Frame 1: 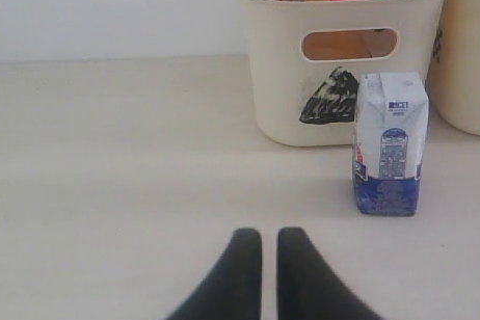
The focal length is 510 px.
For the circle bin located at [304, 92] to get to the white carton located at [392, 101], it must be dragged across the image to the right.
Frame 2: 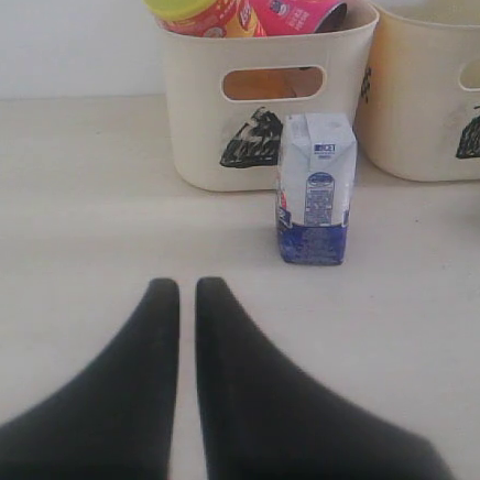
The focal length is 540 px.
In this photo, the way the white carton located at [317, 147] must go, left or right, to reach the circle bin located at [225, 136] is left.
